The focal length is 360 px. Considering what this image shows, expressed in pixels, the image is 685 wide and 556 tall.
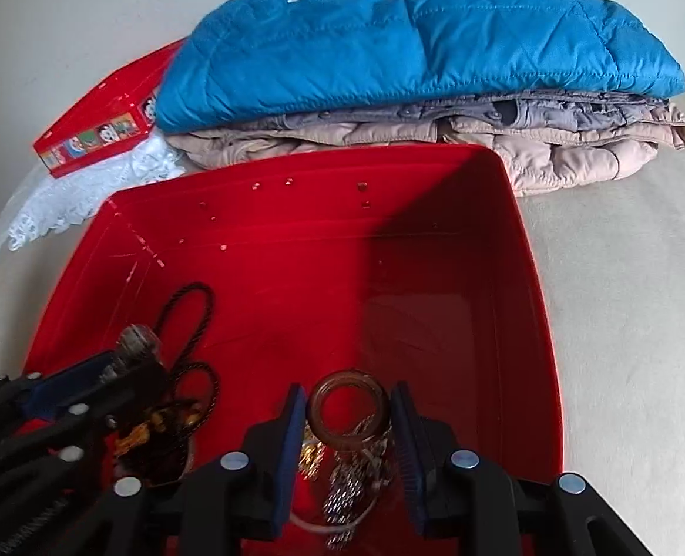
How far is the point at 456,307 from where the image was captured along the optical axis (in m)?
0.186

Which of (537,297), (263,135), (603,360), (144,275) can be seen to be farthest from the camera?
(263,135)

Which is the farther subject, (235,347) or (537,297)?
(235,347)

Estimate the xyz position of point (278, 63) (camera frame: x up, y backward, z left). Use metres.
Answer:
(0.166, -0.240, 0.050)

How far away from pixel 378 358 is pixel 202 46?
1.029ft

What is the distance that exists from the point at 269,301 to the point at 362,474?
0.115m

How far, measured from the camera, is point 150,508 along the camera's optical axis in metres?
0.060

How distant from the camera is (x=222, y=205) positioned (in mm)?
217

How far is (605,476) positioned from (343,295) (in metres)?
0.173

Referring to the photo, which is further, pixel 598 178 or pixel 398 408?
pixel 598 178

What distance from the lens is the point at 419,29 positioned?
214 millimetres

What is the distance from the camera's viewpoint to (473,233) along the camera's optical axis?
0.662 ft

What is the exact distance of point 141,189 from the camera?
0.205 meters

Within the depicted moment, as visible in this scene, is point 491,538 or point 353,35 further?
point 353,35

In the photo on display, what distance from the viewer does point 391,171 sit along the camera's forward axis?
0.604ft

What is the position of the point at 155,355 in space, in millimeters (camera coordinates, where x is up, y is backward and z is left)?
(-33, -141, 82)

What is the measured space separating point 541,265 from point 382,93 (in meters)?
0.157

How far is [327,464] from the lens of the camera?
0.151 m

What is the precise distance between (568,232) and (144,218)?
28.7cm

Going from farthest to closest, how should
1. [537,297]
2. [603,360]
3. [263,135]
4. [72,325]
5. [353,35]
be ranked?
1. [263,135]
2. [353,35]
3. [72,325]
4. [603,360]
5. [537,297]

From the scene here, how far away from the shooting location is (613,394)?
5.46 inches

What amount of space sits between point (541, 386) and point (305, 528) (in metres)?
0.118

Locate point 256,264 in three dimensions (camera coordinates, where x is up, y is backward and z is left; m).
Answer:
(0.009, -0.233, 0.056)
